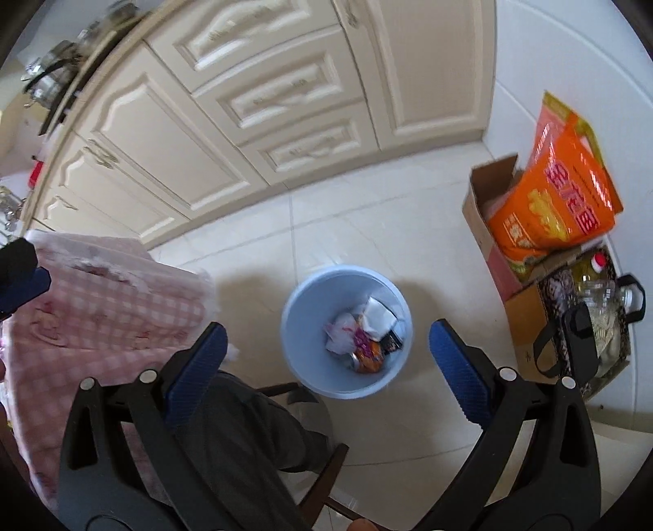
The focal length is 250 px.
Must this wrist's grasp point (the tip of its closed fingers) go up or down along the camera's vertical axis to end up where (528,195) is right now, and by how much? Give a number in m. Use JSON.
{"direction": "up", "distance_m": 0.159}

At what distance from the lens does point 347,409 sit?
23.79 inches

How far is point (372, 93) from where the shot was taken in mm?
570

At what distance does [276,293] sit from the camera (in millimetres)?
807

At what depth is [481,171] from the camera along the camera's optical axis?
54.0cm

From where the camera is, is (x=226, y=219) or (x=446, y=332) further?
(x=226, y=219)

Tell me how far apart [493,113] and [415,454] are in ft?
3.45

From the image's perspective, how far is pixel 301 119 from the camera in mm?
630

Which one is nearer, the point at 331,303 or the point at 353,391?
the point at 353,391

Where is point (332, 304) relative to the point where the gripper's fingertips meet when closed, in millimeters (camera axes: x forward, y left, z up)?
(478, -10, -91)

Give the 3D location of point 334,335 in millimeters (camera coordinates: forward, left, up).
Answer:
(626, -15, -217)

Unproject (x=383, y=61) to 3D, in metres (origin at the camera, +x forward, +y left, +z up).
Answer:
(0.478, -0.135, 0.468)

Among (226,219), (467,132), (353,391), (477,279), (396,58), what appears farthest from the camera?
(226,219)

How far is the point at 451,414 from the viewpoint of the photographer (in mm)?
512

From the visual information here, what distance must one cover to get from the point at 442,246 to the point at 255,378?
712mm

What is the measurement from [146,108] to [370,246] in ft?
2.57

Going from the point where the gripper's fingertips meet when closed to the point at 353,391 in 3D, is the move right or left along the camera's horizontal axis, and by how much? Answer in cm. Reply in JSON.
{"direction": "right", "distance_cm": 4.2}

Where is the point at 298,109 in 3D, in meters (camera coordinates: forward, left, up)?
(0.597, 0.080, 0.383)

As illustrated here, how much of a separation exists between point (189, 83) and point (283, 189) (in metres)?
0.54

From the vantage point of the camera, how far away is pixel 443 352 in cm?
9.8

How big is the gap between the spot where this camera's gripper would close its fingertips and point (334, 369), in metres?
0.49

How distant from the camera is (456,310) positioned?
61.6cm

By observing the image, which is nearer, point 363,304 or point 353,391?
point 353,391

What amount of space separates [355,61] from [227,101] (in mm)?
338

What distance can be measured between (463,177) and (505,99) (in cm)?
32.1

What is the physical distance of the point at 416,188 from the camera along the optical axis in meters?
0.79

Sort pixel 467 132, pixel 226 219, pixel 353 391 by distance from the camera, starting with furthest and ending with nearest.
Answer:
pixel 226 219, pixel 467 132, pixel 353 391
